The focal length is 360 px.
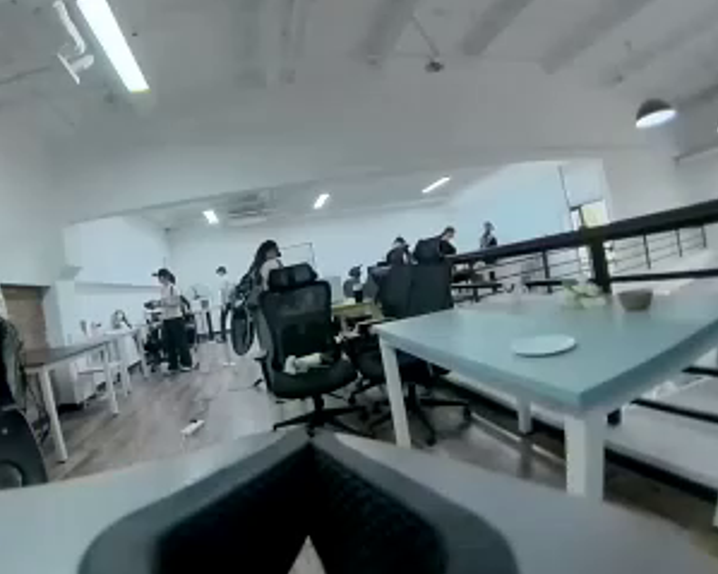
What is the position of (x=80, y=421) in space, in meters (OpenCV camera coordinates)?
(-2.548, 1.317, 2.726)

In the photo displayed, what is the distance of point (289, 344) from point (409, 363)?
0.81 meters

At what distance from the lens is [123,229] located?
4723 millimetres

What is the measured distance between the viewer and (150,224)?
486.5cm

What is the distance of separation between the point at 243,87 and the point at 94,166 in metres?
1.94

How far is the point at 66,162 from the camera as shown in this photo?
3129 millimetres

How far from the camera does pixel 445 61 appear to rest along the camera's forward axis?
14.589 ft

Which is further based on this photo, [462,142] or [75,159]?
[462,142]

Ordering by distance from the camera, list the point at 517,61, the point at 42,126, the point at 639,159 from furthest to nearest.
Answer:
the point at 639,159 > the point at 517,61 > the point at 42,126

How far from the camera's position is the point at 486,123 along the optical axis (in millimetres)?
4655

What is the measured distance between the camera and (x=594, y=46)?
13.470 feet

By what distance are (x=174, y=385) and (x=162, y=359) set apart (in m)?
1.24

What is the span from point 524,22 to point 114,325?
6.97 metres

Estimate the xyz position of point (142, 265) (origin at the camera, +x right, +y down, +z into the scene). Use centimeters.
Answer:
(-322.6, -29.3, 485.5)

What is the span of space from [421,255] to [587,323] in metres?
1.46

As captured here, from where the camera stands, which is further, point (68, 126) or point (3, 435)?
point (68, 126)

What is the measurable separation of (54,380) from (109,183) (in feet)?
7.32

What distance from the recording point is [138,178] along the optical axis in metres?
3.38

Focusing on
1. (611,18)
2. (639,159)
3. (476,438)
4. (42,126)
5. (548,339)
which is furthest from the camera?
(639,159)

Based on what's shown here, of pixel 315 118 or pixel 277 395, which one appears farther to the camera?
pixel 315 118

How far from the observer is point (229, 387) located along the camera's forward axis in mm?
3708

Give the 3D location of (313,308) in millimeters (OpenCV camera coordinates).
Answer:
(-311, 151, 2487)

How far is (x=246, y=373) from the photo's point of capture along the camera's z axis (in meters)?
4.33
